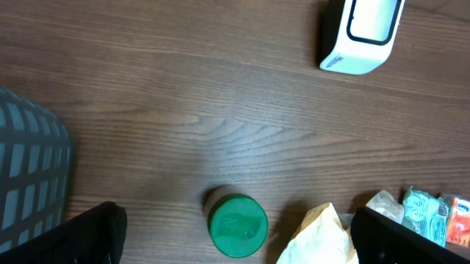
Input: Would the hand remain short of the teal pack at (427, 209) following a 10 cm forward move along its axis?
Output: yes
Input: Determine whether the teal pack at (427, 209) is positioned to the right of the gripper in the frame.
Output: yes
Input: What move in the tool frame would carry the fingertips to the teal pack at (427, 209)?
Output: right by 31.1 cm, down by 20.9 cm, forward by 22.0 cm
